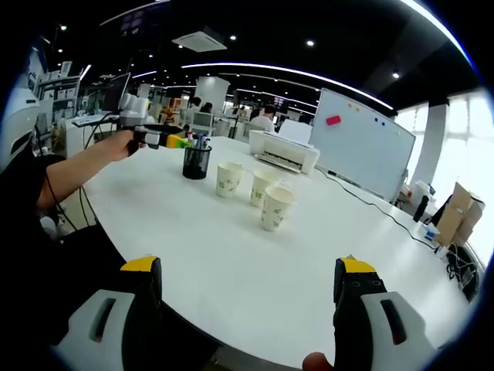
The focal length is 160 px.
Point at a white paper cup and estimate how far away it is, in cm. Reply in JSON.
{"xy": [230, 171], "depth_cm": 39.7}
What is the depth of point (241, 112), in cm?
371.8
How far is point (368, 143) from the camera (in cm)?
93.2
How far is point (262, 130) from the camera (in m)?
2.492
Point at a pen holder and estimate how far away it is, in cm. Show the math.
Pixel: (196, 160)
Edge pixels: (183, 161), (208, 164)
Size in the image = sqrt((208 - 183)^2 + (164 - 161)^2) = 25 px
True size: about 7.9 cm
Distance = focal length * true size / size in the image = 160 * 7.9 / 25 = 50.6 cm
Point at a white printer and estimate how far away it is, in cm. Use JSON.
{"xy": [296, 156], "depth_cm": 88.9}
